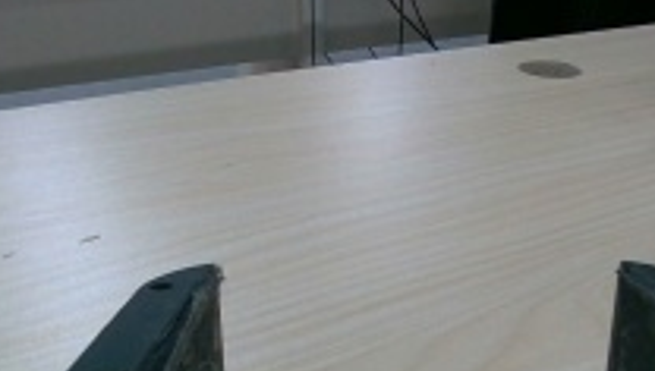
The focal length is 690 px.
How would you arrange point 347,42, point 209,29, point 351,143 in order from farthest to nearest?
point 347,42, point 209,29, point 351,143

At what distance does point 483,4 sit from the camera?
6.295 feet

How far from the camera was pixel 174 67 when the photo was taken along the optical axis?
1644 millimetres

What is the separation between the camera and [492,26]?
159.2cm

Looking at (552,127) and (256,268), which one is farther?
(552,127)

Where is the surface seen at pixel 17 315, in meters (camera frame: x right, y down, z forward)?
(-0.112, 0.048, 0.250)

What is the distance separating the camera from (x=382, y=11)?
1.802 m

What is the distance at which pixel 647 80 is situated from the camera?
1.680 ft

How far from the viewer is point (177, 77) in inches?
65.18

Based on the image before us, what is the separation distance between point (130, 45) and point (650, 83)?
4.241 feet

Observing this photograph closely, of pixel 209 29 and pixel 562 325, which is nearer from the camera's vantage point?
pixel 562 325

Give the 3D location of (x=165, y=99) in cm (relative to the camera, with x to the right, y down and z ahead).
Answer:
(-10.7, -5.6, 46.9)

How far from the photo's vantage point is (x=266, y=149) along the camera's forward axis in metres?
0.389

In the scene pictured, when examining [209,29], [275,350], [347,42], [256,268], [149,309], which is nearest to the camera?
[149,309]

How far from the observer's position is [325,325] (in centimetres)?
24.2

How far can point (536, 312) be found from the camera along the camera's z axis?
9.67 inches

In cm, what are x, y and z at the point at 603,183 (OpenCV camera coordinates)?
(14.1, -0.1, 34.5)

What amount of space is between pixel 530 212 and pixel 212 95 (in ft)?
0.808

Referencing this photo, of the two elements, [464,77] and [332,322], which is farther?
[464,77]

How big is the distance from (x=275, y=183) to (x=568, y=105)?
22.2cm

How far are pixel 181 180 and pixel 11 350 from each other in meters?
0.138

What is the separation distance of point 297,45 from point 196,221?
1.489 meters

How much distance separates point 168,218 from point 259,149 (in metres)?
0.088
